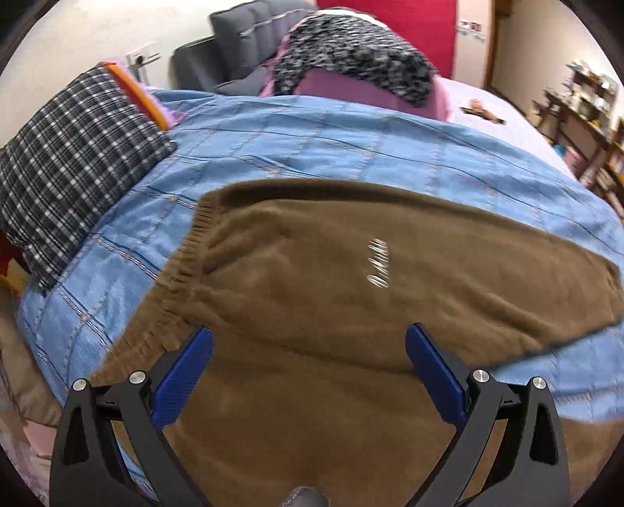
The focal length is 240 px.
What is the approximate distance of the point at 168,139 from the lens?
0.46 meters

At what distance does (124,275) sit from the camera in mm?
273

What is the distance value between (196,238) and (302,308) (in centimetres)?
16.7

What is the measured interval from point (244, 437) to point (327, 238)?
0.788 ft

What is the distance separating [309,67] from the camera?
71.4 centimetres

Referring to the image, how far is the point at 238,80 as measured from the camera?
0.90 meters

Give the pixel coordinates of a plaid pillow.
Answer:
(66, 172)

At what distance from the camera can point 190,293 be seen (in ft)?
0.83

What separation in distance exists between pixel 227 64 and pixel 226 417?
4.421 feet

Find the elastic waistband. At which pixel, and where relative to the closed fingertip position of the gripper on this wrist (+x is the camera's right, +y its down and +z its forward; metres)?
(183, 273), offset (-0.152, -0.016, 0.135)

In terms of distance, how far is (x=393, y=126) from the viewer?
445mm

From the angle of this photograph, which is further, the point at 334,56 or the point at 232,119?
the point at 334,56

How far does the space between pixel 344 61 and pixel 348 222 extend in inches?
31.05

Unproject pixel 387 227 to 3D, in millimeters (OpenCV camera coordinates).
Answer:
(103, -41, 308)

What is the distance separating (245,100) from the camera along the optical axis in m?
0.55

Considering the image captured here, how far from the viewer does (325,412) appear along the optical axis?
18.7 centimetres

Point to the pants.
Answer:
(351, 273)

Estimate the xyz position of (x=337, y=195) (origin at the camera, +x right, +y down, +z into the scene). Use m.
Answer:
(0.042, -0.090, 0.341)

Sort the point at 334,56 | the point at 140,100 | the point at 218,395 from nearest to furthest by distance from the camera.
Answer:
the point at 218,395, the point at 140,100, the point at 334,56
